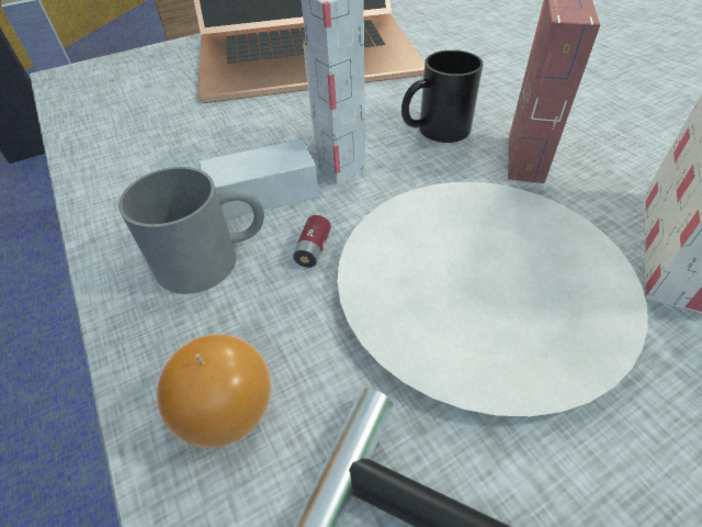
<question>Is the gap between the camera and the spot at (436, 233) smaller than 0.7 m?</question>
<answer>yes</answer>
<question>Which one is more distant from the lens: the spot at (320, 93) or the mug at (190, 239)?</question>
<answer>the spot at (320, 93)</answer>
<question>With the plate at (493, 299) as zero, what's the depth of the laptop at (272, 47)?</question>
<answer>0.357 m</answer>
<question>distance from camera to the box at (264, 176)?</question>
<answer>0.477 m</answer>
